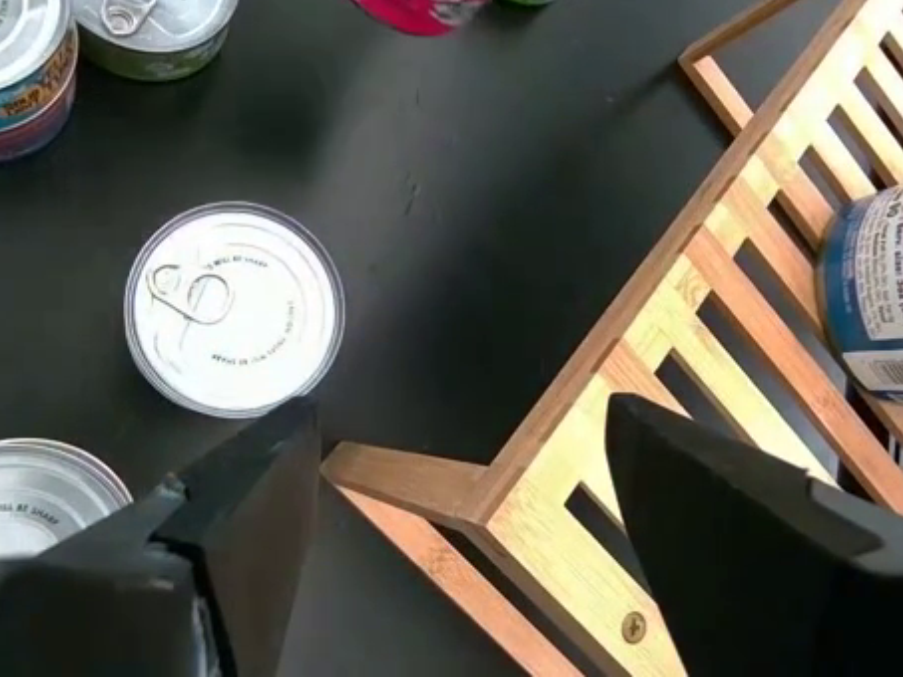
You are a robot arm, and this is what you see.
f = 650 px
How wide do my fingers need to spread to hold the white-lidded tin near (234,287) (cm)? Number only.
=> 8.6
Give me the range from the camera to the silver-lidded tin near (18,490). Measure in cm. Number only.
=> 21.1
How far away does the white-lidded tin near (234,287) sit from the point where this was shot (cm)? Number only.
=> 26.0
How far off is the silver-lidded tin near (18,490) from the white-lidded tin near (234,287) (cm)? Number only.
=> 10.3
